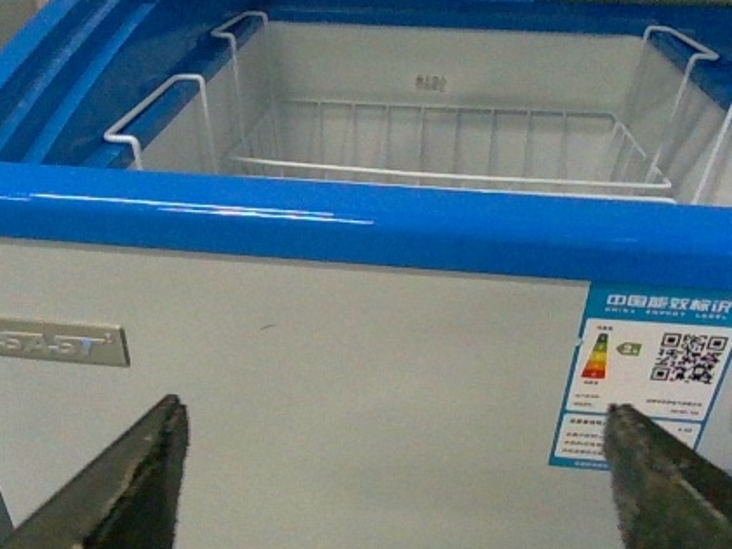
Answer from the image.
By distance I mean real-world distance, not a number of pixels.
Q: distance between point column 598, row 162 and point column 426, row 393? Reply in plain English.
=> Straight-line distance, point column 598, row 162 to point column 426, row 393: 564 mm.
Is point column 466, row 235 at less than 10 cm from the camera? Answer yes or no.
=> no
